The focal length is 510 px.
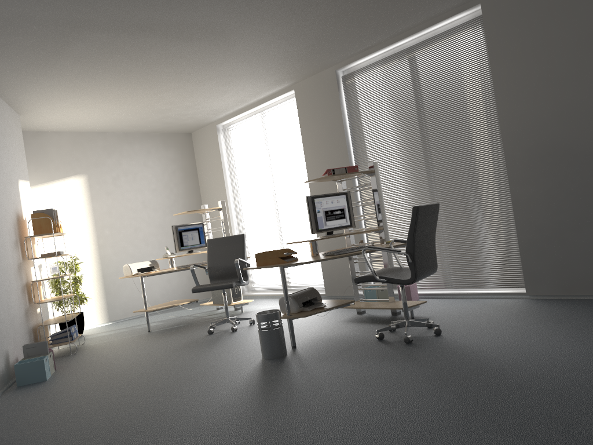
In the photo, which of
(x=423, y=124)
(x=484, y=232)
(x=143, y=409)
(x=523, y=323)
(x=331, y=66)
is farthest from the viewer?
(x=331, y=66)

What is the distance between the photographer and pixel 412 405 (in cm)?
271

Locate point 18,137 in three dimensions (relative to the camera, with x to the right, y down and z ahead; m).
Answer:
(-3.47, -1.07, 6.41)

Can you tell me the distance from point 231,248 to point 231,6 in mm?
2746

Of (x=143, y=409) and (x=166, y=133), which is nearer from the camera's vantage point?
(x=143, y=409)

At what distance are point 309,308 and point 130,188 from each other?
4.91 metres

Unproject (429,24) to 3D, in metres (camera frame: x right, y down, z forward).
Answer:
(1.42, -2.11, 5.49)

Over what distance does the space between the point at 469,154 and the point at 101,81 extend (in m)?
4.13

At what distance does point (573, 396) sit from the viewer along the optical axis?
2508 millimetres

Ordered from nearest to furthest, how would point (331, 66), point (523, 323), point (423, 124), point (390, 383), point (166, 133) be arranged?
point (390, 383) < point (523, 323) < point (423, 124) < point (331, 66) < point (166, 133)

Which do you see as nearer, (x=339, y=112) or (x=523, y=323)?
(x=523, y=323)

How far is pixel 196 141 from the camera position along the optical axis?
9.13 meters

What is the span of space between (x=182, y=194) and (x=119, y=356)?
4.18m

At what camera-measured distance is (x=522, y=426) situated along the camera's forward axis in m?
2.27

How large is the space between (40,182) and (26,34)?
3.55 m

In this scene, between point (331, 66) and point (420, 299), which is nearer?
point (420, 299)

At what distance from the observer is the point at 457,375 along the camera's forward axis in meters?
3.07

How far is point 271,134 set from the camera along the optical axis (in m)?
7.88

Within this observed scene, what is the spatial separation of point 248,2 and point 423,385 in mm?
3361

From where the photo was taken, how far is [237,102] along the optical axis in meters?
7.60

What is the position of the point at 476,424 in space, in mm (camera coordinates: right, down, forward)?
(829, 928, 2360)

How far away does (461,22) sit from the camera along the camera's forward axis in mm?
5298

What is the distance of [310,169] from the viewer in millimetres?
7062
